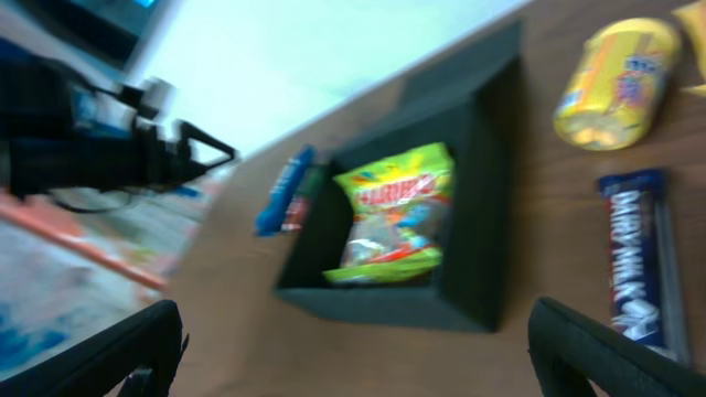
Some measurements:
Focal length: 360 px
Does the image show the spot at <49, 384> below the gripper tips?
Yes.
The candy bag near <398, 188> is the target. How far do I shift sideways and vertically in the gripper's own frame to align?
You'd move 0.051 m to the right and 0.081 m down.
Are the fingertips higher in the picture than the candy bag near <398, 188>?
No.
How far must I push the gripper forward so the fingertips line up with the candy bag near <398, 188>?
About 0.286 m along the axis.
